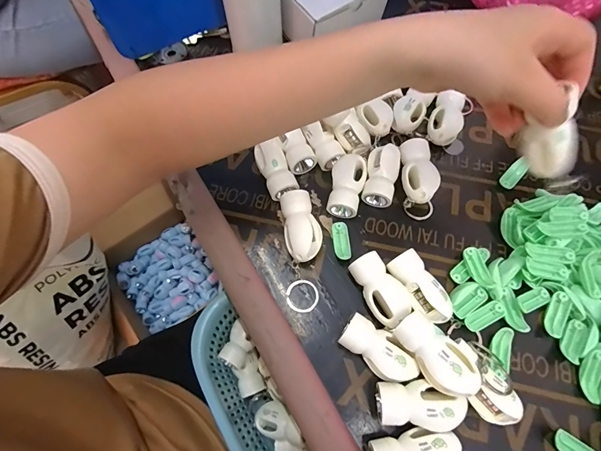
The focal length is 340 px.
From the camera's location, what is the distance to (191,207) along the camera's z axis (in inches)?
13.45

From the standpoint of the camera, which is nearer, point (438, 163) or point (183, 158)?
point (183, 158)

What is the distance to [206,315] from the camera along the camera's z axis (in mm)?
379

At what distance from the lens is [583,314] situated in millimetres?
293

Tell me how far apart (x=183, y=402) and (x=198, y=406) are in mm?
17

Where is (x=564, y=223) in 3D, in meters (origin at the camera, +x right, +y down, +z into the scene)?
(0.245, -0.002, 0.312)

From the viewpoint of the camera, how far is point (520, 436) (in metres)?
0.268

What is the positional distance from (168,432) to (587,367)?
1.230 feet

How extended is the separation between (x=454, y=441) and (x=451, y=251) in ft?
0.530

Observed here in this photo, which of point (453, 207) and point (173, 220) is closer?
point (453, 207)

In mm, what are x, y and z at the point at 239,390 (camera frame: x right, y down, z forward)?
(-73, 197, 402)

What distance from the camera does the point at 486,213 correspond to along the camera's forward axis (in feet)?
1.143

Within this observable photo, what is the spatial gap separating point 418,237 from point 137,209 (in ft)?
2.532

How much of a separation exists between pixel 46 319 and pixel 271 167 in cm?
61.7

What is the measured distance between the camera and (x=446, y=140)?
362 mm

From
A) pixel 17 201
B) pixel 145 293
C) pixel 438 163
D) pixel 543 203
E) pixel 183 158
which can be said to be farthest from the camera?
pixel 145 293

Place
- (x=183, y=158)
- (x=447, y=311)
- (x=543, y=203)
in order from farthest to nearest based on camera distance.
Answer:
(x=543, y=203) > (x=447, y=311) > (x=183, y=158)

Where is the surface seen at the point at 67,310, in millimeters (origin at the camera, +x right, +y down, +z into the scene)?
(-472, 172, 681)

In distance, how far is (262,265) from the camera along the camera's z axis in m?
0.326

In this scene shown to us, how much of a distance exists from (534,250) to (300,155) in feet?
0.782

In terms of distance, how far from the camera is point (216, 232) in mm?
333

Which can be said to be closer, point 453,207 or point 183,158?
point 183,158

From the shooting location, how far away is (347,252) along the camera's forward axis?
0.320 metres
